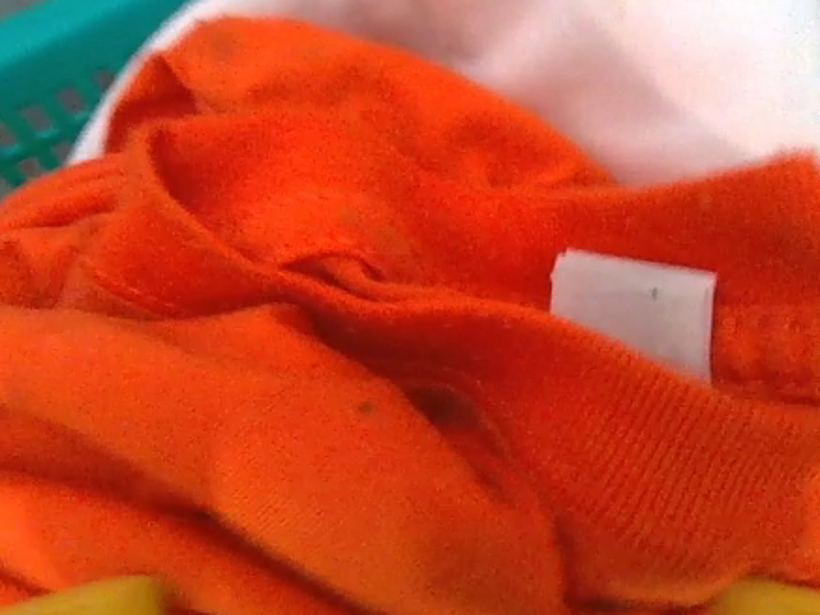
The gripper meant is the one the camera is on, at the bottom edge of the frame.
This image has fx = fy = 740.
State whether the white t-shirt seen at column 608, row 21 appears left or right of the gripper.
Right
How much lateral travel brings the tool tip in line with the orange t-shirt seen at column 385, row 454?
Left: 0.005 m
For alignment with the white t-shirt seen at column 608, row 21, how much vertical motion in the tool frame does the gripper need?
Up: 0.066 m
